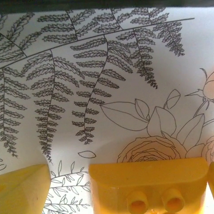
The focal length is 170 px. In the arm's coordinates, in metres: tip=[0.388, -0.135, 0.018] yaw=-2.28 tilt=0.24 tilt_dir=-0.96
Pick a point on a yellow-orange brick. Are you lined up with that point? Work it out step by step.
Yellow-orange brick: at (153, 182)
Spot straight below the gripper: (128, 170)
Gap right in the image ≈ 0.010 m
Gap up in the image ≈ 0.004 m
Image right, in the arm's axes = (cos(yaw), sin(yaw)) = (cos(-2.28), sin(-2.28)) = (-0.651, -0.759)
Image up, in the arm's axes = (-sin(yaw), cos(yaw)) = (0.759, -0.651)
Move = gap right × image right + gap up × image up = 0.010 × (-0.651, -0.759) + 0.004 × (0.759, -0.651) = (-0.003, -0.010) m
Target = tip + move = (0.388, -0.135) + (-0.003, -0.010) = (0.385, -0.145) m
Distance to move = √((-0.003)² + (-0.010)²) = 0.010 m
Lined up (within 0.02 m)? 0.010 < 0.02, so yes
